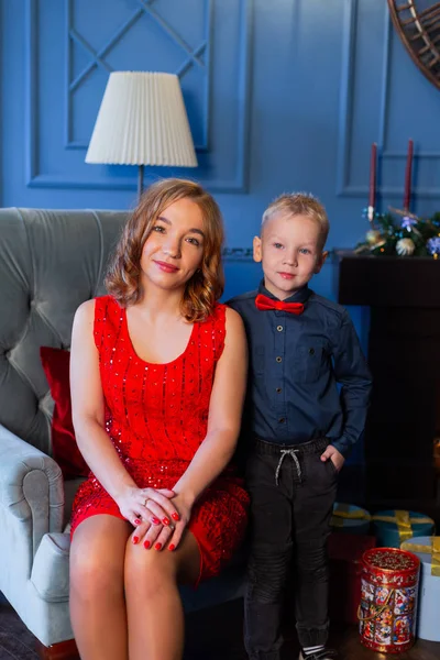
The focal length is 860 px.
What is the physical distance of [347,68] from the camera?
298 cm

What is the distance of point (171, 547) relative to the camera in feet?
5.22

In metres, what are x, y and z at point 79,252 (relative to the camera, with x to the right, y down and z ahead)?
(-0.37, -0.20, 2.25)

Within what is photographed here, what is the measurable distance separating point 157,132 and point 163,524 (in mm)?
1443

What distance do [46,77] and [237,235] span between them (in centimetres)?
86

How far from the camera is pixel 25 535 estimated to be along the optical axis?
175cm

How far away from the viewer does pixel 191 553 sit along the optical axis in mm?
1648

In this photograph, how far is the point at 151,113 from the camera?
8.71ft

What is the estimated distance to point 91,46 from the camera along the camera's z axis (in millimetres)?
2955

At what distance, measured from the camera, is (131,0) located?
2.93 meters

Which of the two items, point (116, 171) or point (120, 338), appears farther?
point (116, 171)

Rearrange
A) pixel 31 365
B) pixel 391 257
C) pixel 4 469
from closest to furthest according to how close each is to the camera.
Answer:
pixel 4 469
pixel 31 365
pixel 391 257

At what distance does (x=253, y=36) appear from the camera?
2969 millimetres

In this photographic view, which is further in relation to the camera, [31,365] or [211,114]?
[211,114]

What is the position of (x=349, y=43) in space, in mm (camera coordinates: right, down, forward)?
(446, -988, 2965)

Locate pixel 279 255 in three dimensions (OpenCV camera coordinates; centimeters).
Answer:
(13, -16, 184)

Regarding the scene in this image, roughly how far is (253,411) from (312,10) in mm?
1668

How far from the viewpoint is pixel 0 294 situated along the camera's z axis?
2148 millimetres

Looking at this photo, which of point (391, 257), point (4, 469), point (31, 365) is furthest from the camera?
point (391, 257)

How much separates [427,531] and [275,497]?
0.78 metres

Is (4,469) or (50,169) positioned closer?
(4,469)

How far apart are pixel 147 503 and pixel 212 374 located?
0.34m

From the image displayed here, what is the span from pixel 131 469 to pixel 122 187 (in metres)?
1.50
